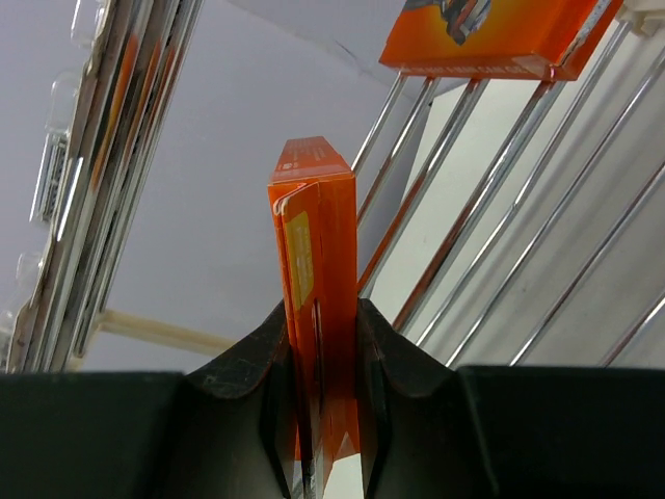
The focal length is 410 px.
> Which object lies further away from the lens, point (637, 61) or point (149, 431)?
Point (637, 61)
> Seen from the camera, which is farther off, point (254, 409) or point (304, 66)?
Point (304, 66)
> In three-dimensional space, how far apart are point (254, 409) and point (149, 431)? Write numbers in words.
Three centimetres
